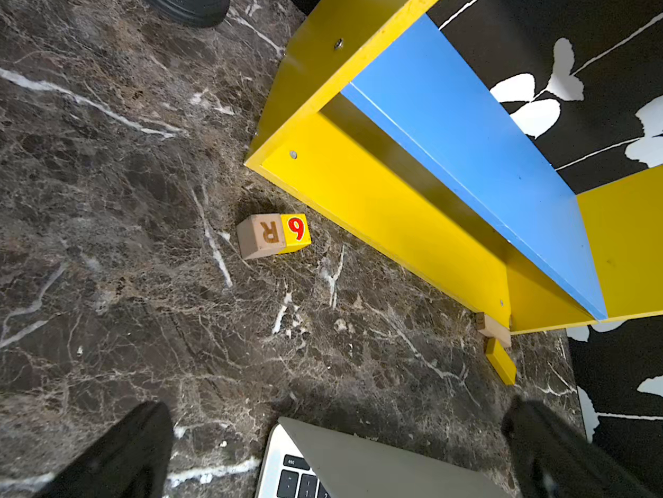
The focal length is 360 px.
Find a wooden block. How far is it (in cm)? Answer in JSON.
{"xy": [497, 355], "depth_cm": 52.2}
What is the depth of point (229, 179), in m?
0.33
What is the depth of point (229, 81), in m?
0.37
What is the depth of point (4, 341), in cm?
20.0
